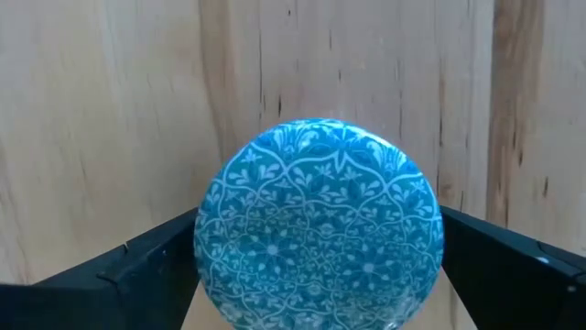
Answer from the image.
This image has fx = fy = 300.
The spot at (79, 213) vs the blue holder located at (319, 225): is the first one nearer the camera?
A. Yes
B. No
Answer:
B
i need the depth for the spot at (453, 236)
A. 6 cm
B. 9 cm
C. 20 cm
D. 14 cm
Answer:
B
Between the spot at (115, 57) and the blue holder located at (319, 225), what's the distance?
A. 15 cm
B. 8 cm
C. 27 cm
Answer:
B
